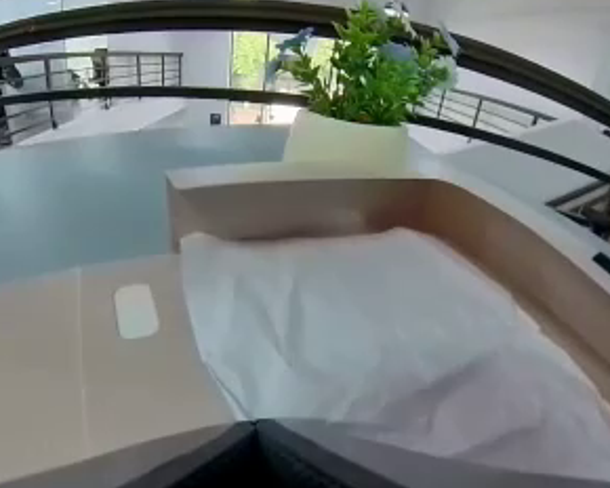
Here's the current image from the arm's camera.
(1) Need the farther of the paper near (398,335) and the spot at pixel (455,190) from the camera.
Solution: spot at pixel (455,190)
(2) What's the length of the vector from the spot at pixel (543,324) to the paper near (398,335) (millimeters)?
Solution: 127
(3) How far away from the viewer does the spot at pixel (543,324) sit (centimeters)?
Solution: 18.3
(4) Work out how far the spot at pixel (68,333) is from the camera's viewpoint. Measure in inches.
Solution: 4.8
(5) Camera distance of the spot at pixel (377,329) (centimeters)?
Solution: 13.2
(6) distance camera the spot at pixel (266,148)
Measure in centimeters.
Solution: 44.9
